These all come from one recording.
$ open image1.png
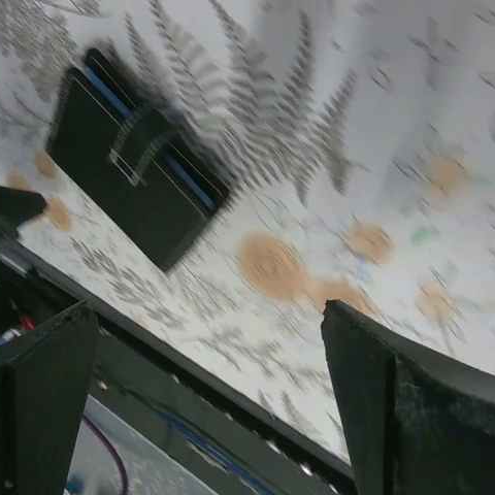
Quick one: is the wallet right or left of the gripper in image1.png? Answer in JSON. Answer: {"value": "left"}
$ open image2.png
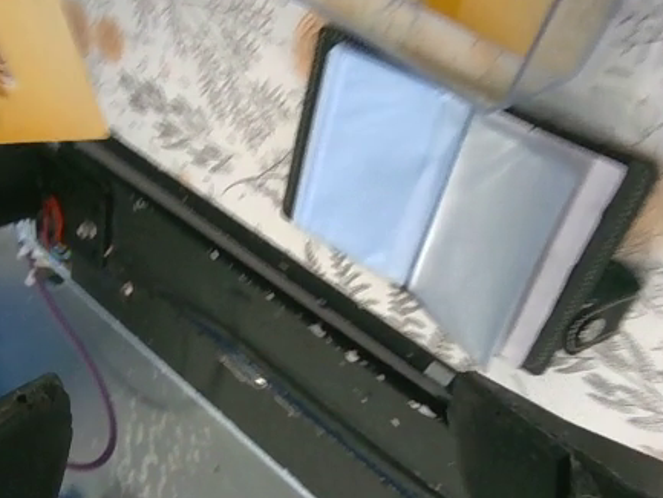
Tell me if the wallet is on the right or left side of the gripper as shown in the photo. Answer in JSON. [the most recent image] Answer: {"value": "right"}
